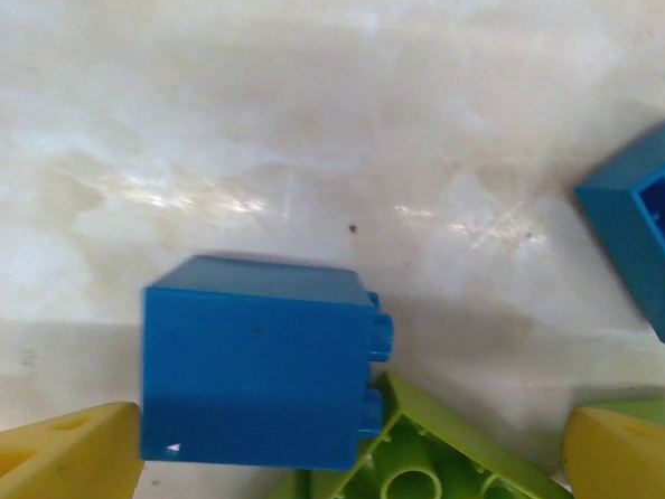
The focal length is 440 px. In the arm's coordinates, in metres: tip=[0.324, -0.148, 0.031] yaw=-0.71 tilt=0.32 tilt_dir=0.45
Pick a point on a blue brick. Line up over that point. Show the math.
Blue brick: at (262, 348)
Spot straight below the gripper: (354, 428)
Error right in the picture ≈ -0.018 m
Error up in the picture ≈ 0.023 m
Picture right, in the arm's axes = (cos(yaw), sin(yaw)) = (cos(-0.71), sin(-0.71)) = (0.758, -0.652)
Picture up, in the arm's axes = (-sin(yaw), cos(yaw)) = (0.652, 0.758)
Move = error right × picture right + error up × picture up = -0.018 × (0.758, -0.652) + 0.023 × (0.652, 0.758) = (0.001, 0.029) m
New position = tip + move = (0.324, -0.148) + (0.001, 0.029) = (0.325, -0.119) m
Distance to move = √(0.001² + 0.029²) = 0.029 m
Lined up before moving (within 0.02 m)? 0.029 ≥ 0.02, so no
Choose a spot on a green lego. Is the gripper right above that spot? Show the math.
Green lego: at (431, 476)
Spot straight below the gripper: (354, 428)
Error right in the picture ≈ 0.016 m
Error up in the picture ≈ -0.011 m
Picture right, in the arm's axes = (cos(yaw), sin(yaw)) = (cos(-0.71), sin(-0.71)) = (0.758, -0.652)
Picture up, in the arm's axes = (-sin(yaw), cos(yaw)) = (0.652, 0.758)
Move = error right × picture right + error up × picture up = 0.016 × (0.758, -0.652) + (-0.011) × (0.652, 0.758) = (0.005, -0.019) m
New position = tip + move = (0.324, -0.148) + (0.005, -0.019) = (0.329, -0.167) m
Distance to move = √(0.005² + (-0.019)²) = 0.01965 m
Lined up (within 0.02 m)? 0.01965 < 0.02, so yes
